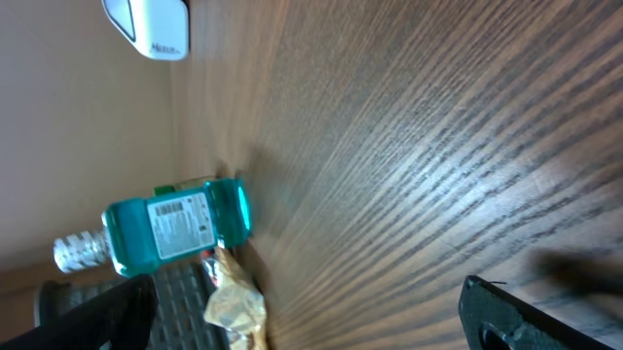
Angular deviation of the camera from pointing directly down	62 deg
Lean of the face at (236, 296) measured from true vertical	1 deg
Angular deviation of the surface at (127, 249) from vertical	7 deg
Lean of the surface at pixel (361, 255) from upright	90 deg
